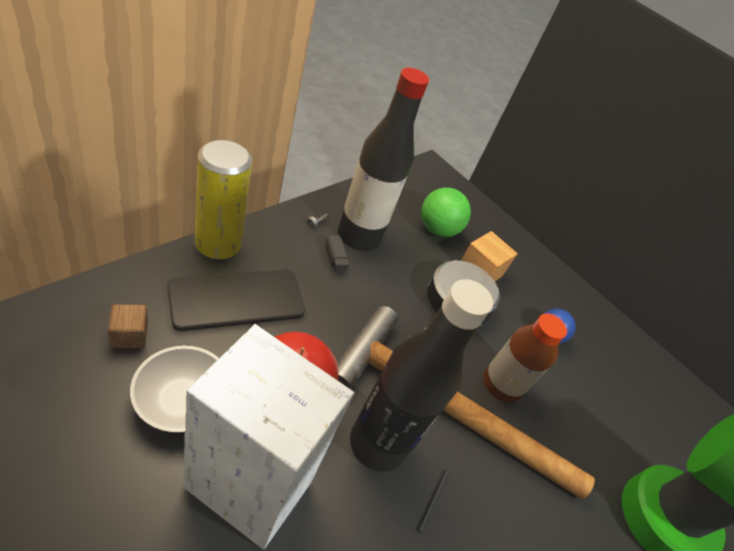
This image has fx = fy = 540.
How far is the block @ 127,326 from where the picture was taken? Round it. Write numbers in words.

fifty-one centimetres

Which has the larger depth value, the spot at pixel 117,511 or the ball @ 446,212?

the ball @ 446,212

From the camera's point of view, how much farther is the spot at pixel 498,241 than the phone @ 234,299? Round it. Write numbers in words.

twelve centimetres

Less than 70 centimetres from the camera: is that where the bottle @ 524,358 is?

yep

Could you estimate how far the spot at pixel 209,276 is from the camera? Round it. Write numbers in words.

sixty centimetres

